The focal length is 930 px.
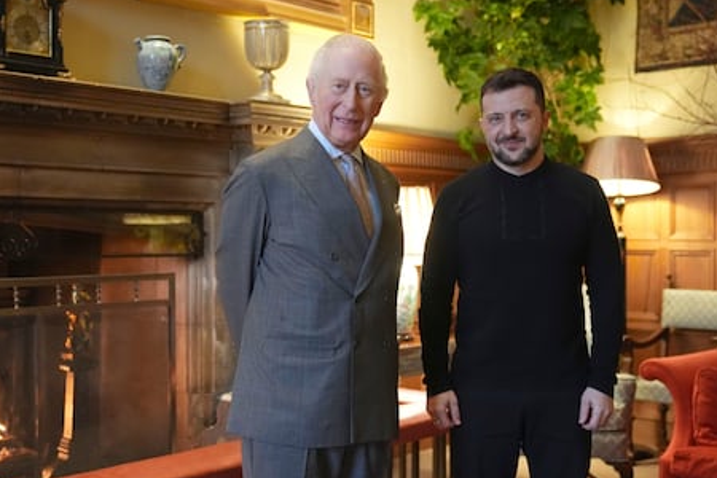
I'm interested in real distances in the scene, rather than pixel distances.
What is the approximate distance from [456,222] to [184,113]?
166cm

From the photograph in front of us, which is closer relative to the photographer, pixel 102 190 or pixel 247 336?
pixel 247 336

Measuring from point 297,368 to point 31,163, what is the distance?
1.83 metres

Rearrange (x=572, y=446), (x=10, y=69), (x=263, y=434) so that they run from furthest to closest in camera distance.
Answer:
(x=10, y=69) > (x=572, y=446) > (x=263, y=434)

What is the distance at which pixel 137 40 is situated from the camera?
3.34 metres

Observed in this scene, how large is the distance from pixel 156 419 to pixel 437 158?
84.1 inches

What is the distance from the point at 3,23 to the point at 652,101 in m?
3.70

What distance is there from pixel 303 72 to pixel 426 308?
90.6 inches

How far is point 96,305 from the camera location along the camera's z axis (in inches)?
130

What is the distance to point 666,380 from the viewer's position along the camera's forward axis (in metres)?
3.31

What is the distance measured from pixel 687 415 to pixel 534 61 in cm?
227

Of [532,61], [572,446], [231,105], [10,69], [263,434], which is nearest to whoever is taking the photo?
[263,434]

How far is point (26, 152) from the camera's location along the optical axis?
3.00 m

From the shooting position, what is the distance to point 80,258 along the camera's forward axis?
333 cm

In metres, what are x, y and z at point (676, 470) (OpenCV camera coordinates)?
(1.07, 0.78, 3.17)

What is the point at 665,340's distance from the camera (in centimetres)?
510

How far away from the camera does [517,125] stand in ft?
6.45

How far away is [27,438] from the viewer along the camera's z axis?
10.3 feet

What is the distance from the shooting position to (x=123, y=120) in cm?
324

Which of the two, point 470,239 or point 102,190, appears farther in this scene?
point 102,190

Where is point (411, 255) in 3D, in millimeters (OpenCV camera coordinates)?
(236, 74, 4117)

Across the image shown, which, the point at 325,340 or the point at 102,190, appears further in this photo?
the point at 102,190

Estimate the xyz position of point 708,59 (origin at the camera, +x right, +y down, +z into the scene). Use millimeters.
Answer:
(1838, -943, 4909)
